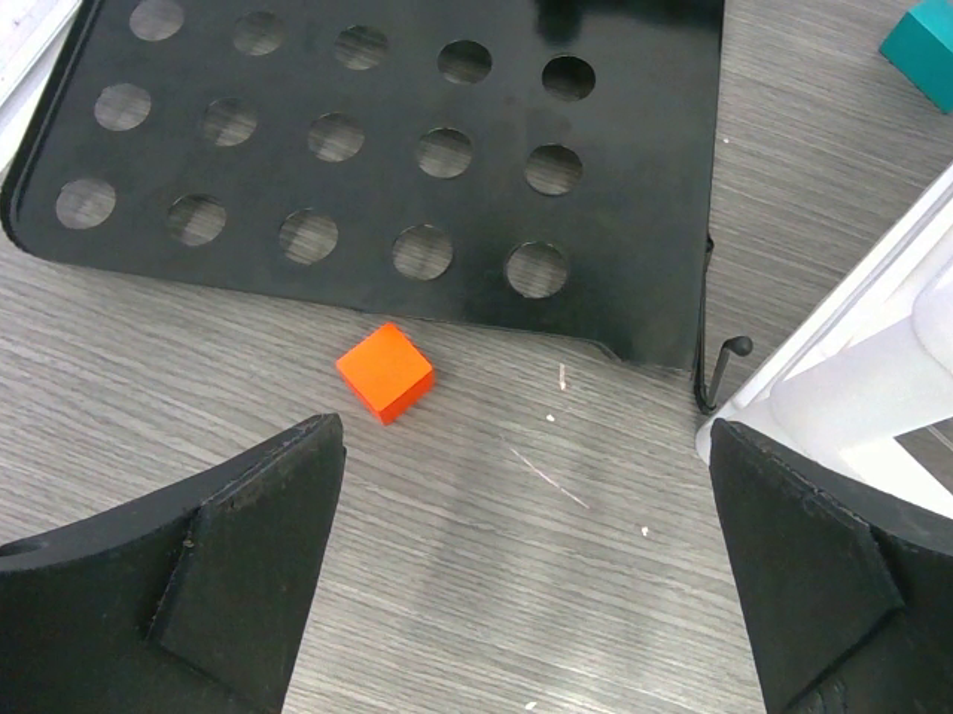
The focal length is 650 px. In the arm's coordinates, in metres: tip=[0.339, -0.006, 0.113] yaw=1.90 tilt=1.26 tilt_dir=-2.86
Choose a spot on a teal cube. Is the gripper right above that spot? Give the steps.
Teal cube: at (937, 48)
Going straight down, the gripper lands at: (494, 505)
Offset right in the image: about 0.207 m
Offset up in the image: about 0.217 m
Image right, in the arm's axes = (cos(yaw), sin(yaw)) = (cos(1.90), sin(1.90)) = (-0.323, 0.946)
Image up, in the arm's axes = (-sin(yaw), cos(yaw)) = (-0.946, -0.323)
Move = offset right * image right + offset up * image up = 0.207 * (-0.323, 0.946) + 0.217 * (-0.946, -0.323) = (-0.272, 0.126) m
New position = tip + move = (0.339, -0.006) + (-0.272, 0.126) = (0.067, 0.120) m
Distance to move = sqrt((-0.272)^2 + 0.126^2) = 0.300 m
Lined up (within 0.02 m)? 0.300 >= 0.02, so no
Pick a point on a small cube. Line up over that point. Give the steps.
Small cube: at (384, 368)
Going straight down, the gripper lands at: (494, 505)
Offset right in the image: about -0.040 m
Offset up in the image: about 0.042 m
Image right, in the arm's axes = (cos(yaw), sin(yaw)) = (cos(1.90), sin(1.90)) = (-0.323, 0.946)
Image up, in the arm's axes = (-sin(yaw), cos(yaw)) = (-0.946, -0.323)
Move = offset right * image right + offset up * image up = -0.040 * (-0.323, 0.946) + 0.042 * (-0.946, -0.323) = (-0.027, -0.051) m
New position = tip + move = (0.339, -0.006) + (-0.027, -0.051) = (0.312, -0.057) m
Distance to move = sqrt((-0.027)^2 + (-0.051)^2) = 0.058 m
Lined up to begin with (within 0.02 m)? 0.058 >= 0.02, so no
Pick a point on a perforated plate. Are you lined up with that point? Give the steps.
Perforated plate: at (236, 162)
Going straight down, the gripper lands at: (494, 505)
Offset right in the image: about -0.110 m
Offset up in the image: about 0.135 m
Image right, in the arm's axes = (cos(yaw), sin(yaw)) = (cos(1.90), sin(1.90)) = (-0.323, 0.946)
Image up, in the arm's axes = (-sin(yaw), cos(yaw)) = (-0.946, -0.323)
Move = offset right * image right + offset up * image up = -0.110 * (-0.323, 0.946) + 0.135 * (-0.946, -0.323) = (-0.092, -0.148) m
New position = tip + move = (0.339, -0.006) + (-0.092, -0.148) = (0.247, -0.154) m
Distance to move = sqrt((-0.092)^2 + (-0.148)^2) = 0.174 m
Lined up (within 0.02 m)? 0.174 >= 0.02, so no
